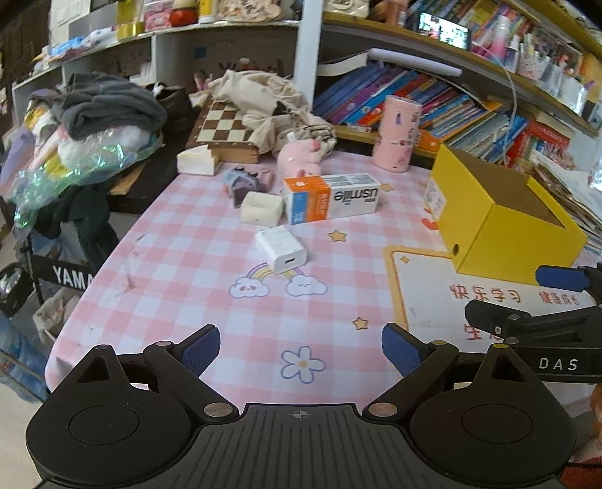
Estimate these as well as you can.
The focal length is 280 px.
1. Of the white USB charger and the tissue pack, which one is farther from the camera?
The tissue pack is more distant.
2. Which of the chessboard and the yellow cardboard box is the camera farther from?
The chessboard lies farther out.
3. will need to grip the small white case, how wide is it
The small white case: about 6.0 cm.
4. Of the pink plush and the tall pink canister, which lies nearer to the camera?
That would be the pink plush.
